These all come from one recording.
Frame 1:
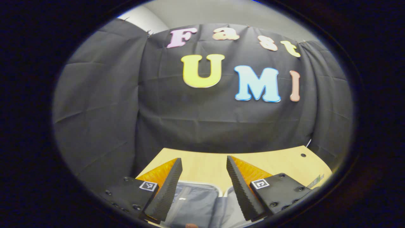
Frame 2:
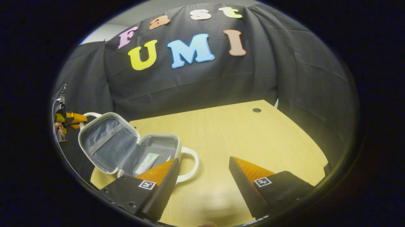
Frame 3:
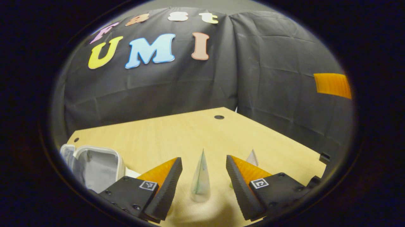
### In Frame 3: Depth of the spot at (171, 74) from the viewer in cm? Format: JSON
{"value_cm": 72.6}

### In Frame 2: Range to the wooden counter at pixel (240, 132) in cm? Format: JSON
{"value_cm": 43.3}

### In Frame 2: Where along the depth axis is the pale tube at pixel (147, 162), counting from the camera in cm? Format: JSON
{"value_cm": 30.7}

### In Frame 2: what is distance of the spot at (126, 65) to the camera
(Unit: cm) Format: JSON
{"value_cm": 63.1}

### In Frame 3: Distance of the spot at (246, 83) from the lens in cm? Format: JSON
{"value_cm": 91.5}

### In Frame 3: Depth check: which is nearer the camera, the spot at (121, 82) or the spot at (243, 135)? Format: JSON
{"value": "spot at (243, 135)"}

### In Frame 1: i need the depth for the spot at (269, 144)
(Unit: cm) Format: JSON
{"value_cm": 82.1}

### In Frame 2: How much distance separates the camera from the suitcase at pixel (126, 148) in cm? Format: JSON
{"value_cm": 29.9}

